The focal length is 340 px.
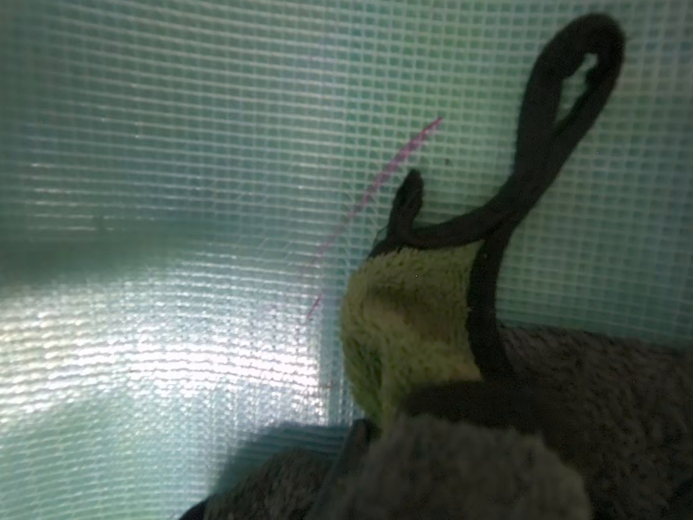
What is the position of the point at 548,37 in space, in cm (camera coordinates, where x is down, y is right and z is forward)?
(-5.2, 5.0, 7.6)

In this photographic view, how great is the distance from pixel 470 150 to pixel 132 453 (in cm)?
13.8

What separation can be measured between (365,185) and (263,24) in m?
0.05

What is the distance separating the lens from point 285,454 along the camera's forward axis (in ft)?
0.34

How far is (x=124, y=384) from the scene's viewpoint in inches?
4.69

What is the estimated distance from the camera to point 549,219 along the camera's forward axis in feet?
0.28

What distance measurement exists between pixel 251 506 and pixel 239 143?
92 millimetres

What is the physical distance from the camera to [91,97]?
10.3 cm

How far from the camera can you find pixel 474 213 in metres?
0.09

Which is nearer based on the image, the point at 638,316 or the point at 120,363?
the point at 638,316

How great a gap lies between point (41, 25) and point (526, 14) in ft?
0.41

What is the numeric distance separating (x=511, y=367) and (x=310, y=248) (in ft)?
0.21

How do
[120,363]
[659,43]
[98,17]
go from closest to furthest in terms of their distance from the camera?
[659,43] < [98,17] < [120,363]

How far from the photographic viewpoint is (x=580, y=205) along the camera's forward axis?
0.268 feet

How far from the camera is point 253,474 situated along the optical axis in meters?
0.10

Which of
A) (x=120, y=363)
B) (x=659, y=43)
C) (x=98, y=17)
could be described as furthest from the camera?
(x=120, y=363)

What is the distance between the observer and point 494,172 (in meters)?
0.09

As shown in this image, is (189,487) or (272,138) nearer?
(272,138)

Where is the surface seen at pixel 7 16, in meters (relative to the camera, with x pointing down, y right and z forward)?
(-0.058, -0.084, 0.096)

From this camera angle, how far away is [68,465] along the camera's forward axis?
0.411 feet

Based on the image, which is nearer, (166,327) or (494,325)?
(494,325)

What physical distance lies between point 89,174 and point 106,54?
31 millimetres

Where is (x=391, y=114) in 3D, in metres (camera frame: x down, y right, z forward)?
(-0.037, 0.013, 0.090)
